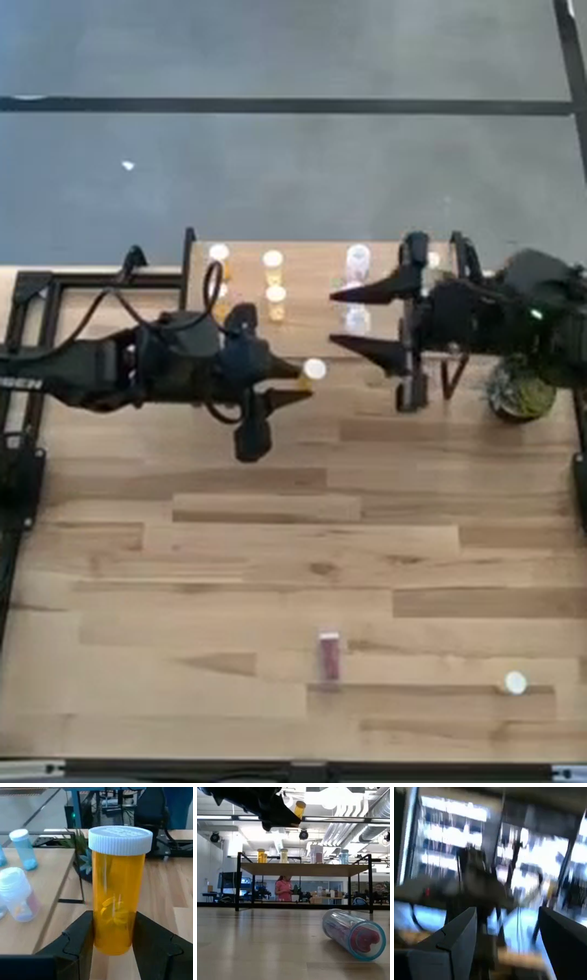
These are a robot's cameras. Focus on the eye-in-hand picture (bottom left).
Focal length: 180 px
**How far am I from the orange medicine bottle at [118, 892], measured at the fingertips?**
0.031 meters

